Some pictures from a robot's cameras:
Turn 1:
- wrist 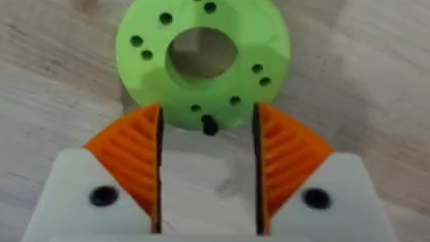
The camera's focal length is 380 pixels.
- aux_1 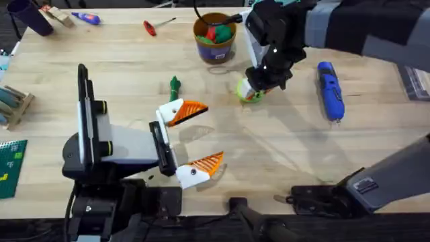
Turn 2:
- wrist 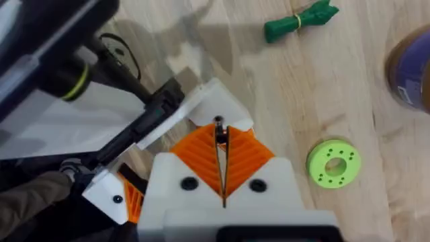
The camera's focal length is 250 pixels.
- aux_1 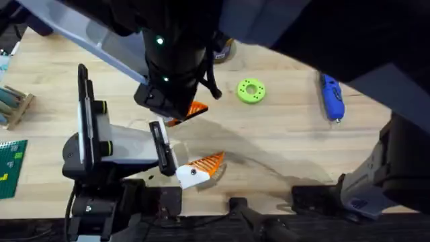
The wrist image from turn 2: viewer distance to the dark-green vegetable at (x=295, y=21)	34 cm.
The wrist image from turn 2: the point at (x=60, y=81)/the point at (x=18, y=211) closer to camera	The point at (x=60, y=81).
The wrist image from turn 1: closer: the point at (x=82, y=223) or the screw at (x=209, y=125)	The point at (x=82, y=223).
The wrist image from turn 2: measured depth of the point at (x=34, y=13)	8 cm.
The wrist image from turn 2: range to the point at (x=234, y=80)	39 cm.
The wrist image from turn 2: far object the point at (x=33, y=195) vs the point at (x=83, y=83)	The point at (x=33, y=195).
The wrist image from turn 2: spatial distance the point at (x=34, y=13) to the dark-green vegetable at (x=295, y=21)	33 cm.
